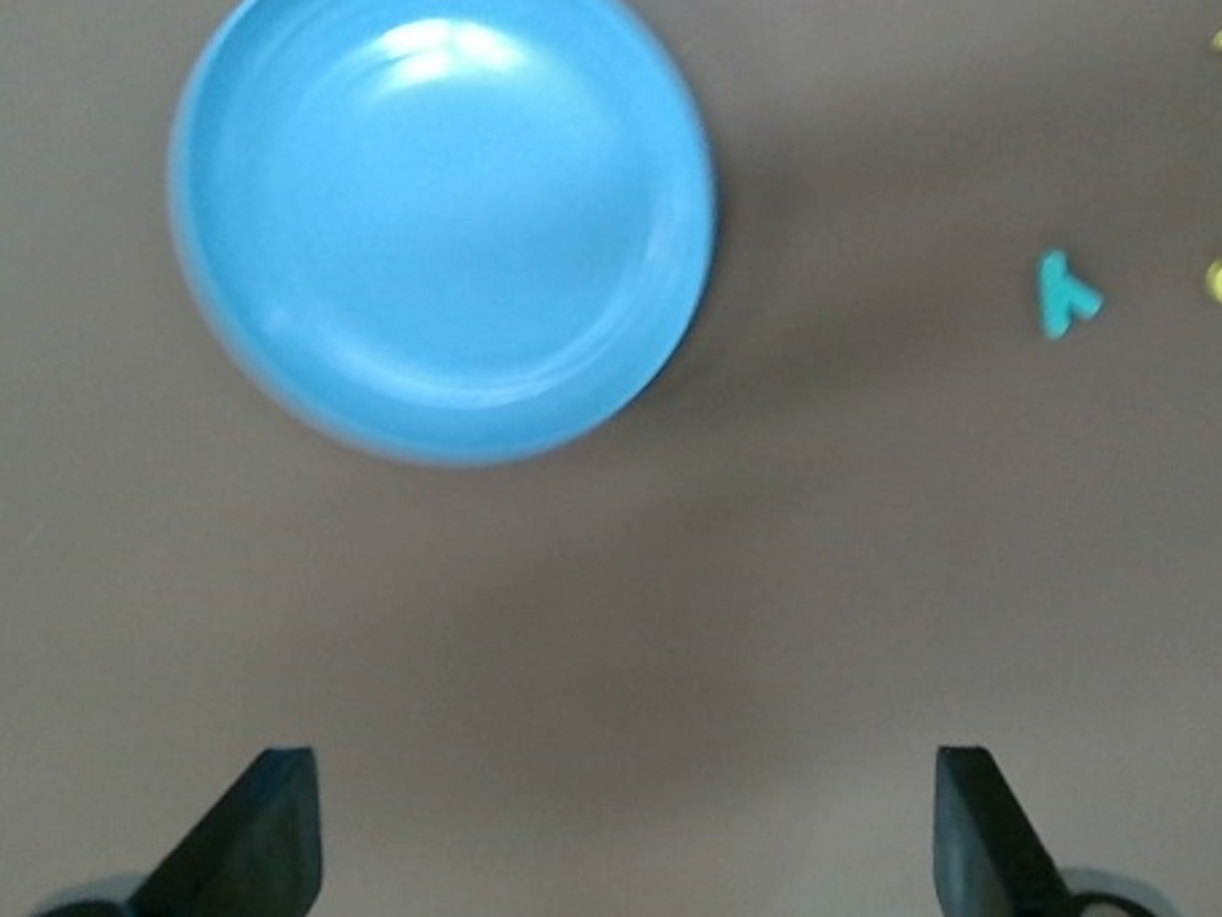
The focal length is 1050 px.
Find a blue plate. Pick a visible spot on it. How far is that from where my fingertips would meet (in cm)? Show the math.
Where the fingertips would meet: at (630, 771), depth ≈ 16.4 cm
Blue plate: at (446, 209), depth ≈ 40.3 cm
Ahead = object depth − fingertip depth = 40.3 − 16.4 = 23.9 cm
Right of the fingertips ≈ -8.6 cm
Down from the fingertips ≈ -12.7 cm
Total distance = √(ahead² + right² + down²) = √(23.9² + (-8.6)² + (-12.7)²) = 28.4 cm
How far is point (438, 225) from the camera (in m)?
0.405
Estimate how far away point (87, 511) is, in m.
0.449
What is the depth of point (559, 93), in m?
0.388
